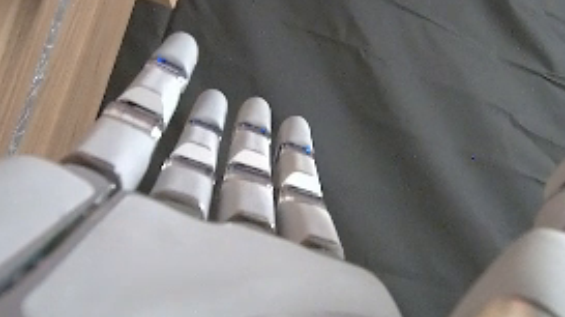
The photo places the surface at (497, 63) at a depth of 73.4cm.
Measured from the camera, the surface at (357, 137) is 69.6cm away.
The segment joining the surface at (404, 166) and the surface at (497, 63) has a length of 22.9cm.
